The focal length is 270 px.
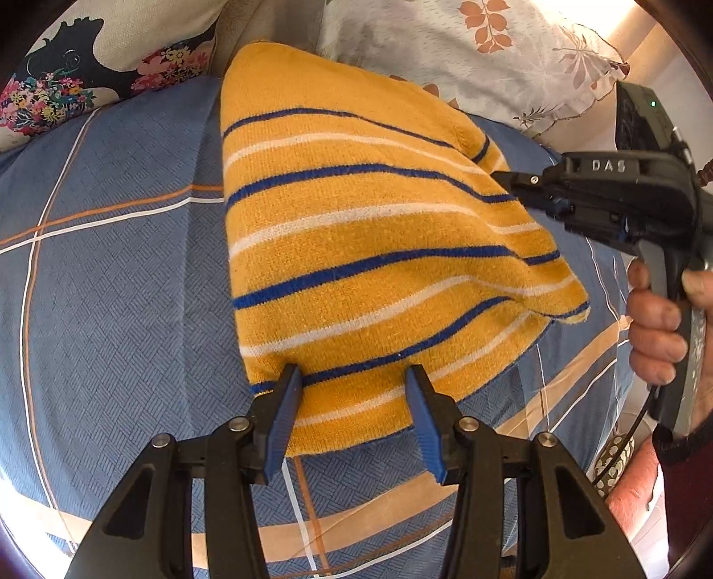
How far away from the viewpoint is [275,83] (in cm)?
11.5

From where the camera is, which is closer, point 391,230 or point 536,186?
point 391,230

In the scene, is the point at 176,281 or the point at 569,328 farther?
the point at 569,328

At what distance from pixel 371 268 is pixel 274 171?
59 millimetres

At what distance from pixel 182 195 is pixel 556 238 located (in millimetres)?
380

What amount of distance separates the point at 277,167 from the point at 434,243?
0.253 ft

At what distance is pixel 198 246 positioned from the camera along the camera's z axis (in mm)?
133

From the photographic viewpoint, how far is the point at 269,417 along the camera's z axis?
77mm

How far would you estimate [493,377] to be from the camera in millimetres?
135

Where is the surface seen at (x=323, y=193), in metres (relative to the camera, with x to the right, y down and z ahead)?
(-0.013, -0.043, 0.106)

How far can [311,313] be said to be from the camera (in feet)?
0.346

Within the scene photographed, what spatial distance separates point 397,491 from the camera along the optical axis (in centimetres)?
12.8

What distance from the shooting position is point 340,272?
10.8 cm

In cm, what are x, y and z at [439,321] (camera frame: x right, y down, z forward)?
(3.9, 1.0, 12.3)

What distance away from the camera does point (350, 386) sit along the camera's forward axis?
11.1cm

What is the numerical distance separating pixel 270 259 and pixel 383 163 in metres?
0.071

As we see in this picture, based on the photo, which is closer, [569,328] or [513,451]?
[513,451]

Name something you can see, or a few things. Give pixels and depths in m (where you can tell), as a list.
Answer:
- blue checked bedspread (111, 276)
- yellow knit garment (365, 249): 0.111 m
